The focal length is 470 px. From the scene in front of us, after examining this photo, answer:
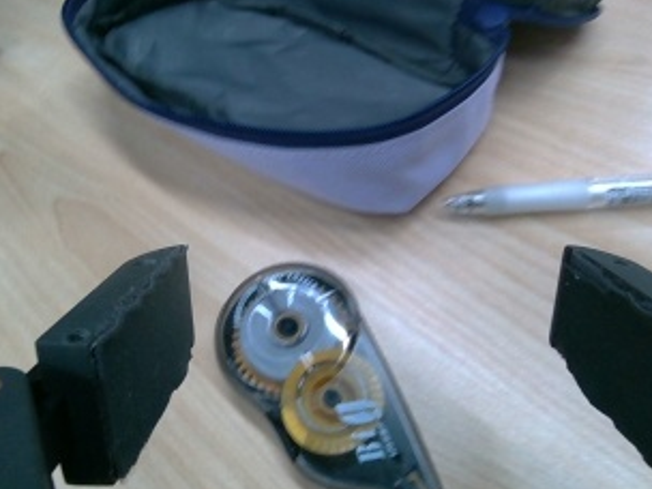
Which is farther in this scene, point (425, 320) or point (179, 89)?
point (179, 89)

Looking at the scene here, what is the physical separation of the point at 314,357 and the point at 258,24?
7.96 inches

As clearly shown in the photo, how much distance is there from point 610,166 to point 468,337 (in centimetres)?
9.8

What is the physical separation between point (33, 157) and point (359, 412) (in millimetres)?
217

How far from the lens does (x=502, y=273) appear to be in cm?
16.8

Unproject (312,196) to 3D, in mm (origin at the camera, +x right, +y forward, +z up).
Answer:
(-6, 202, 21)

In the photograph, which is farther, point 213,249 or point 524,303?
point 213,249

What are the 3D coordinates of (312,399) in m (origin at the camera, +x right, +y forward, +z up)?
(-0.004, 0.143, -0.048)

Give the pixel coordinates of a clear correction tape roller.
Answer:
(322, 380)

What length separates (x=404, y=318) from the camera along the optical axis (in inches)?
6.49

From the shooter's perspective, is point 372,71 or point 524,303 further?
point 372,71

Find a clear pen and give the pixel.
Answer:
[620, 185]

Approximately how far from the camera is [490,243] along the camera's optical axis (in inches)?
6.93

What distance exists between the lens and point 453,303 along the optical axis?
0.165 metres

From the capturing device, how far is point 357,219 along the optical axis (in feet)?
0.628

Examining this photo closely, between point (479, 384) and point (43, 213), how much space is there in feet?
0.672

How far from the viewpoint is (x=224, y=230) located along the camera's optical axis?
0.199 metres

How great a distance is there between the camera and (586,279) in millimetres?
83

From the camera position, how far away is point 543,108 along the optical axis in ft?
0.691
